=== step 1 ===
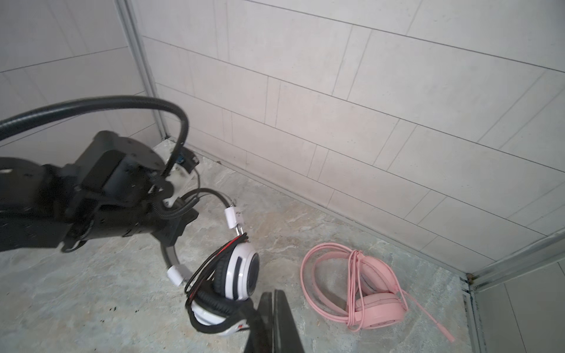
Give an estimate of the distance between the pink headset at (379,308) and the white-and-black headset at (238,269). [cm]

30.9 centimetres

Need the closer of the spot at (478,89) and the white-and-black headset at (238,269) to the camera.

Pretty sure it's the white-and-black headset at (238,269).

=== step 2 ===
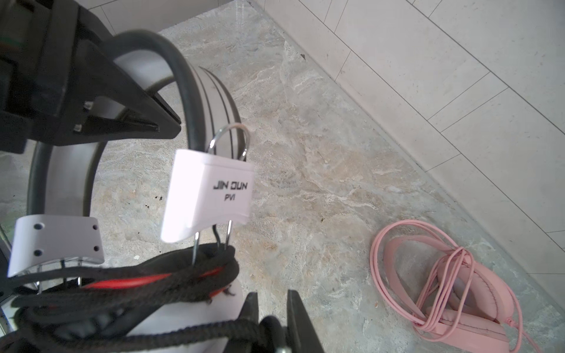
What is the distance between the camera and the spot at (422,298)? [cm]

The camera is 38.0 centimetres from the spot at (422,298).

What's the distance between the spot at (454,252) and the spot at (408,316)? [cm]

Straight line: 14.2 centimetres.

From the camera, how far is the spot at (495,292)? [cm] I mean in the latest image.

The spot at (495,292) sits about 31.7 centimetres away.

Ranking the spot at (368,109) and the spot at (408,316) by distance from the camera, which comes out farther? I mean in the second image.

The spot at (368,109) is deeper.

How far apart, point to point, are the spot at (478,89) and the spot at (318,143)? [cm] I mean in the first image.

32.8 centimetres

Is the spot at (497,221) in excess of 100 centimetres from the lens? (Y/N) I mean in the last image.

N

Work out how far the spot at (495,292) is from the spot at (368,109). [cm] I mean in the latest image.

Approximately 42.8 centimetres.

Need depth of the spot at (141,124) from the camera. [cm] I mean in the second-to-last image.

77.1 centimetres or so.

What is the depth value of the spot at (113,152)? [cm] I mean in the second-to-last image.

Roughly 20.8 centimetres.

